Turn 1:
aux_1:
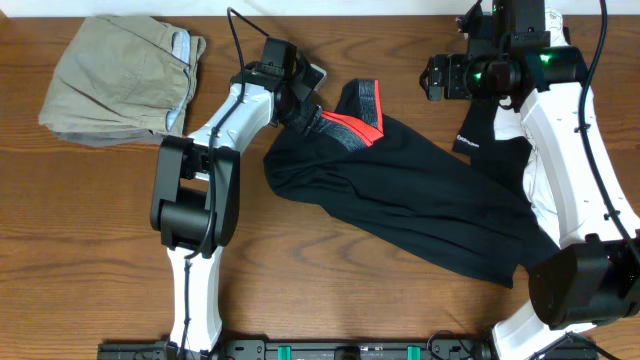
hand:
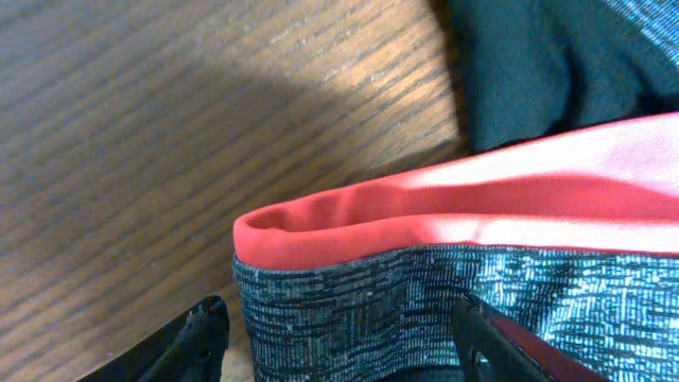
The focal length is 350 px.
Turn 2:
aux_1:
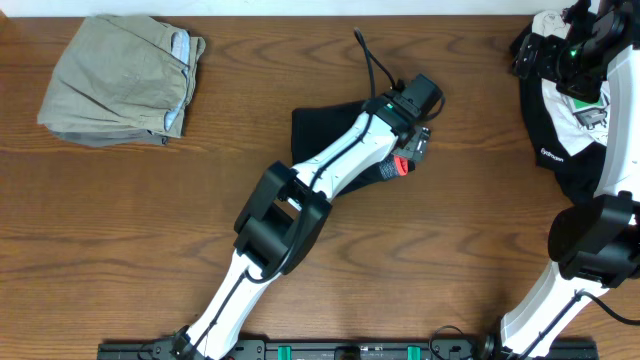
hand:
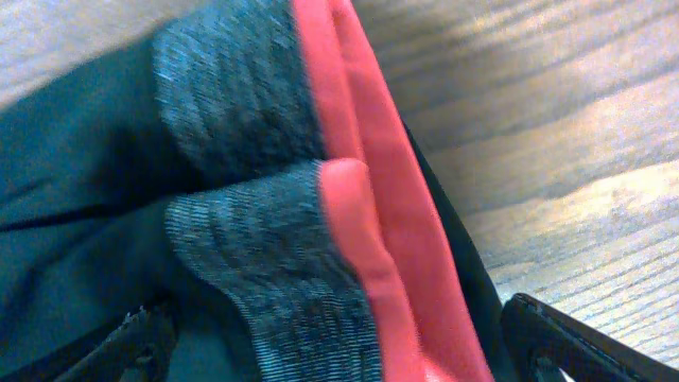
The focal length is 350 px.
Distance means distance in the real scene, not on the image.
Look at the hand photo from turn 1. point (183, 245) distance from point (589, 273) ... 112 mm
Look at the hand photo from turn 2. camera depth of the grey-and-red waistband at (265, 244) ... 81 mm
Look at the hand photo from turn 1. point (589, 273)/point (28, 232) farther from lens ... Point (28, 232)
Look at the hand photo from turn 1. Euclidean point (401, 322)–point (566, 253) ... 43 mm
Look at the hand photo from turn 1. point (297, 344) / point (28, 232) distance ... 96 mm
